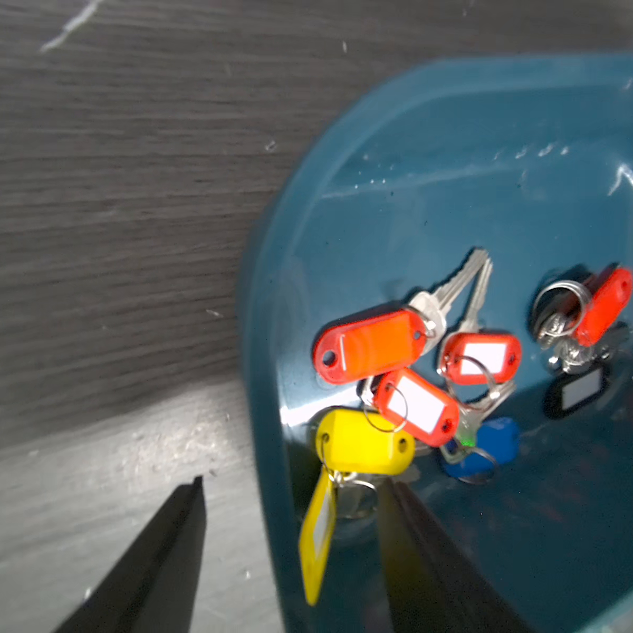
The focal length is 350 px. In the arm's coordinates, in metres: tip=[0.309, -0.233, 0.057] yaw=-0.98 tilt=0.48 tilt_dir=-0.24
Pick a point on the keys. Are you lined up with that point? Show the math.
Keys: at (416, 377)
Going straight down, the gripper lands at: (281, 508)
Offset right in the image ≈ 0.070 m
Offset up in the image ≈ 0.016 m
Image right, in the arm's axes = (cos(yaw), sin(yaw)) = (cos(-0.98), sin(-0.98)) = (0.557, -0.830)
Image up, in the arm's axes = (-sin(yaw), cos(yaw)) = (0.830, 0.557)
Move = offset right * image right + offset up * image up = 0.070 * (0.557, -0.830) + 0.016 * (0.830, 0.557) = (0.052, -0.049) m
Goal = tip + move = (0.309, -0.233) + (0.052, -0.049) = (0.361, -0.282) m
Length of the move = sqrt(0.052^2 + (-0.049)^2) = 0.071 m
Lined up (within 0.02 m)? 0.071 >= 0.02, so no
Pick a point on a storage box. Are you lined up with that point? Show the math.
Storage box: at (482, 164)
Going straight down, the gripper lands at: (281, 508)
Offset right in the image ≈ 0.100 m
Offset up in the image ≈ 0.097 m
Image right, in the arm's axes = (cos(yaw), sin(yaw)) = (cos(-0.98), sin(-0.98)) = (0.557, -0.830)
Image up, in the arm's axes = (-sin(yaw), cos(yaw)) = (0.830, 0.557)
Move = offset right * image right + offset up * image up = 0.100 * (0.557, -0.830) + 0.097 * (0.830, 0.557) = (0.136, -0.029) m
Goal = tip + move = (0.309, -0.233) + (0.136, -0.029) = (0.445, -0.262) m
Length of the move = sqrt(0.136^2 + (-0.029)^2) = 0.139 m
Lined up (within 0.02 m)? 0.139 >= 0.02, so no
